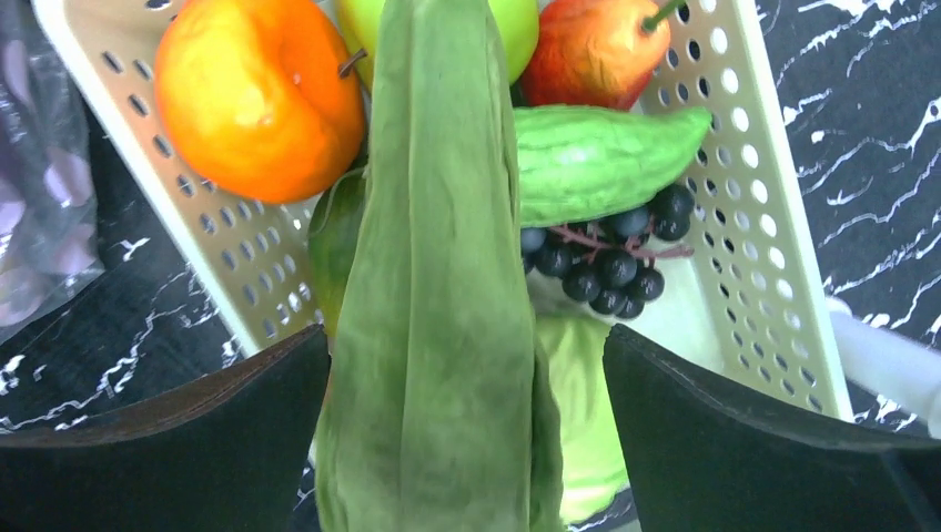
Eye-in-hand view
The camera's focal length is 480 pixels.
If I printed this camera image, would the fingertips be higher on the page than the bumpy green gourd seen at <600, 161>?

no

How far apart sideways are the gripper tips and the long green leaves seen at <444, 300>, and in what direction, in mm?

5 to the left

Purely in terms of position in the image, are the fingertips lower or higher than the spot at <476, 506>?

higher

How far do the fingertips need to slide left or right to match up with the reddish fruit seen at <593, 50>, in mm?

47 to the right

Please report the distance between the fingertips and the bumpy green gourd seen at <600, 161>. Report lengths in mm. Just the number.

81

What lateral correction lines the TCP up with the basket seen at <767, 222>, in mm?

124 to the right

